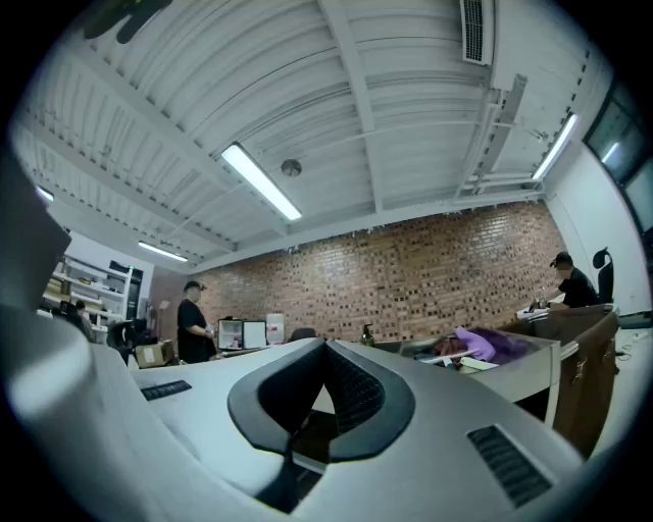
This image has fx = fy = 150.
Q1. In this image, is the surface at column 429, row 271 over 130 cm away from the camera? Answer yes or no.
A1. yes

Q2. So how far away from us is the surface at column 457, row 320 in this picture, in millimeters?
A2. 2164 mm

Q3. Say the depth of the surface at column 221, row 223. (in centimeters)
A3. 418.0 cm

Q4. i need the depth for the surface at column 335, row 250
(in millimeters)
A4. 3597 mm

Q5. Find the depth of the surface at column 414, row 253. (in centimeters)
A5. 284.6 cm

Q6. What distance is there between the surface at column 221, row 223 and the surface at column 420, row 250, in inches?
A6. 206.8 in

